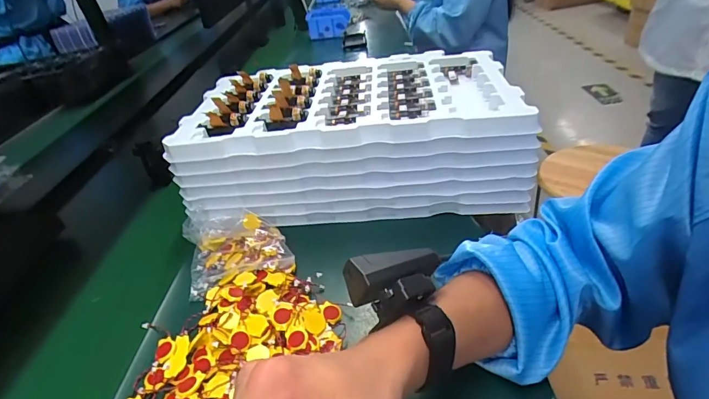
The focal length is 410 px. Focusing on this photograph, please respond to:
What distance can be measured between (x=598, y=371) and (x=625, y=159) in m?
0.624

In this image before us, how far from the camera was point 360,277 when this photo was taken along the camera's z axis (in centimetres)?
28.1

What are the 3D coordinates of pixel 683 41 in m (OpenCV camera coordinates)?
(0.692, -0.332, 0.854)

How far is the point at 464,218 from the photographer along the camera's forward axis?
1.648 ft

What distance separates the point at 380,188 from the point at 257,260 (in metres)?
0.164

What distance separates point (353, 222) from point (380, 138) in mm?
122

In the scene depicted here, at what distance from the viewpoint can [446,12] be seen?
981mm

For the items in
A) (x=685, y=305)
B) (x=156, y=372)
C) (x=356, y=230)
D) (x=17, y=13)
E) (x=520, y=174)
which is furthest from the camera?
(x=17, y=13)

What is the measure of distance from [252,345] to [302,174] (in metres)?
0.199

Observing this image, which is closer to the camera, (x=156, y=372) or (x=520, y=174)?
(x=156, y=372)

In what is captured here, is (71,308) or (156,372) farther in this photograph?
(71,308)

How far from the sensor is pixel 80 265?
585 millimetres

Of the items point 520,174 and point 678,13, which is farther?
point 678,13

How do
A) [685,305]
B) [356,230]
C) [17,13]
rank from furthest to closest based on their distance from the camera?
[17,13]
[356,230]
[685,305]

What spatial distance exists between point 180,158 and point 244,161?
0.257ft

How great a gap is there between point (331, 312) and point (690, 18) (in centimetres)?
95.3

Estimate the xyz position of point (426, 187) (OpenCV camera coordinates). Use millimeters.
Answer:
(85, -14, 479)

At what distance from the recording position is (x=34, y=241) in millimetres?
563

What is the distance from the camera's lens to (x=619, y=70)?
2136 mm

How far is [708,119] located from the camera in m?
0.246

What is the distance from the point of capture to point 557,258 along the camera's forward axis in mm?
335

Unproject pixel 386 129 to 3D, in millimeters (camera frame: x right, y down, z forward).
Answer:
(35, -77, 445)

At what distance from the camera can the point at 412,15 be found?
115.4 centimetres
